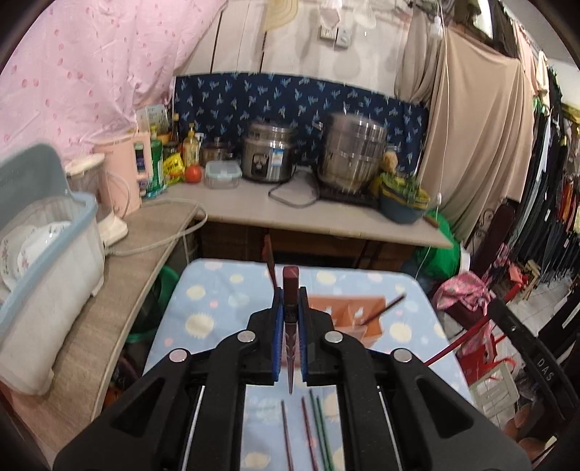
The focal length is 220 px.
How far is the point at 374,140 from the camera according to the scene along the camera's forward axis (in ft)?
2.577

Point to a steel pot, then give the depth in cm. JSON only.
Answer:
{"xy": [353, 152], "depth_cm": 81.4}

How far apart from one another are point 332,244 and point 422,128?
0.885 m

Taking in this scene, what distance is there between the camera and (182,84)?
2.978 feet

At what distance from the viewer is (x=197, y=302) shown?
17.94 inches

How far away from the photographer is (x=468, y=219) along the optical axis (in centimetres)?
111.5

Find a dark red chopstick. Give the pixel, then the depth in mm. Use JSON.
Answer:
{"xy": [290, 283], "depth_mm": 104}

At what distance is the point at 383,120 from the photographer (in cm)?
106.0

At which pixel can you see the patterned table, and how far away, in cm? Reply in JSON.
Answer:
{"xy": [217, 300], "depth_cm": 47.1}

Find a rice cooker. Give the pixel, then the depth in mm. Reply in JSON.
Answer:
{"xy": [266, 155], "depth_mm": 888}

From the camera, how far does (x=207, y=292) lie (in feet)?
1.594

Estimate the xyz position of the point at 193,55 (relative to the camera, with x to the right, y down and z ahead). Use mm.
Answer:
(-558, -1035, 882)

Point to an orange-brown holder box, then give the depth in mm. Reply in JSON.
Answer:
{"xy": [347, 308], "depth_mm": 355}

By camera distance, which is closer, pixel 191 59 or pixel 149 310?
pixel 149 310

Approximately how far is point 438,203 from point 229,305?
3.351 feet

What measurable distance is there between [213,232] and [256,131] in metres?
0.462

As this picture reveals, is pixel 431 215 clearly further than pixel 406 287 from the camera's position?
Yes

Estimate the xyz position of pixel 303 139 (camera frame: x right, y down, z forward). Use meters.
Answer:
(0.070, -0.526, 1.145)

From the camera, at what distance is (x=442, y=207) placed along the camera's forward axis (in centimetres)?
125.0

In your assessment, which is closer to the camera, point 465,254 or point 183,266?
point 183,266

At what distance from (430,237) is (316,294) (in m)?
0.643

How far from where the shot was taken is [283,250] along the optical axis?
0.918 meters

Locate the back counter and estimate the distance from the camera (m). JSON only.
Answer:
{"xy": [326, 214], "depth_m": 0.832}
